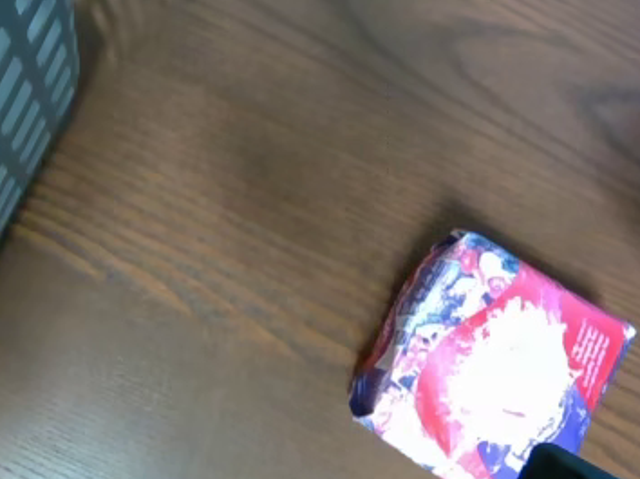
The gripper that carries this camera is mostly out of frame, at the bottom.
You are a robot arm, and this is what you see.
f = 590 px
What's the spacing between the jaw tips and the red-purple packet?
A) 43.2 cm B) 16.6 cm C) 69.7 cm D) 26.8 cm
D
